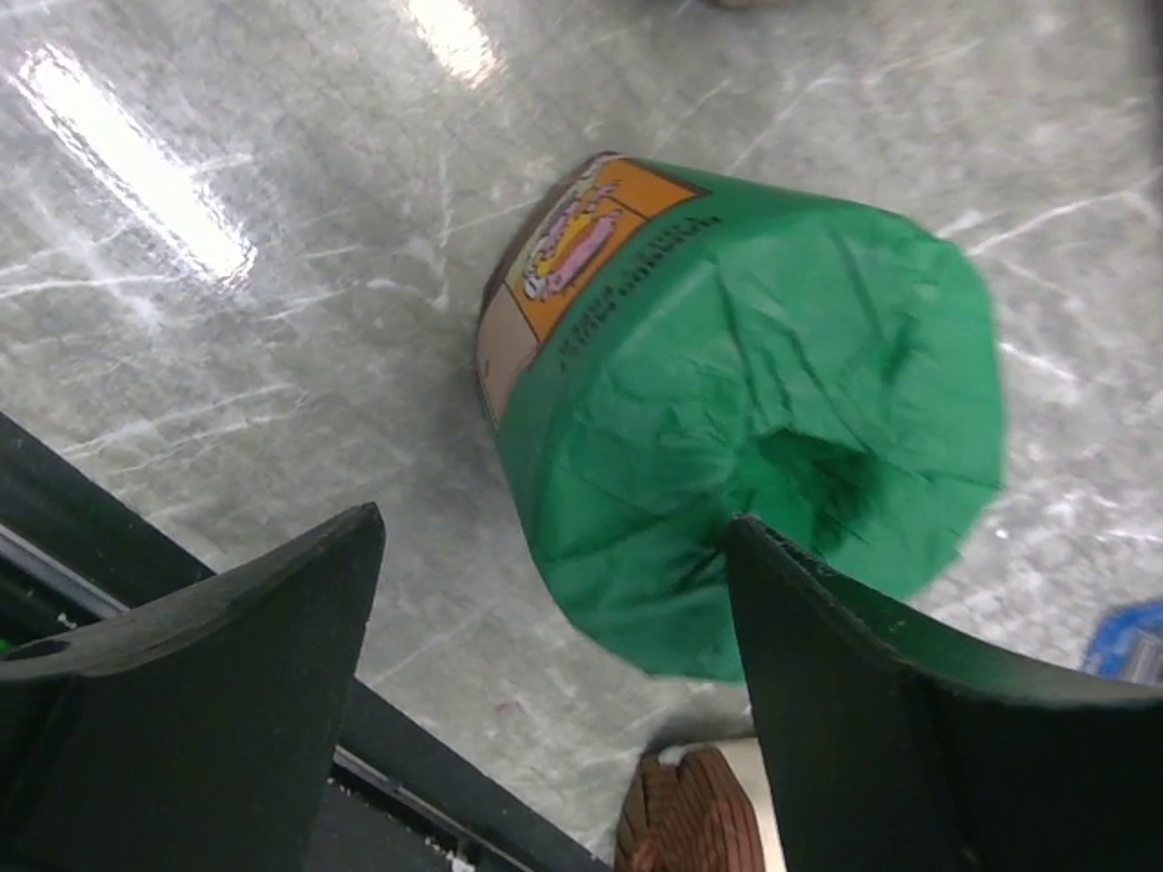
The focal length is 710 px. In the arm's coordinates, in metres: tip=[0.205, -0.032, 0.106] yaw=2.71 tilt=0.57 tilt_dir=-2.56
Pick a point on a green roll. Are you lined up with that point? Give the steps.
Green roll: at (709, 349)
Where the gripper would land: (550, 525)
Error right in the image: about 0.027 m
Error up in the image: about 0.040 m
Image right, in the arm's axes = (cos(yaw), sin(yaw)) = (cos(2.71), sin(2.71)) = (-0.908, 0.418)
Image up, in the arm's axes = (-sin(yaw), cos(yaw)) = (-0.418, -0.908)
Move = error right * image right + error up * image up = 0.027 * (-0.908, 0.418) + 0.040 * (-0.418, -0.908) = (-0.041, -0.025) m
Goal = tip + move = (0.205, -0.032) + (-0.041, -0.025) = (0.164, -0.057) m
Distance to move = sqrt((-0.041)^2 + (-0.025)^2) = 0.048 m
Lined up (within 0.02 m)? 0.048 >= 0.02, so no
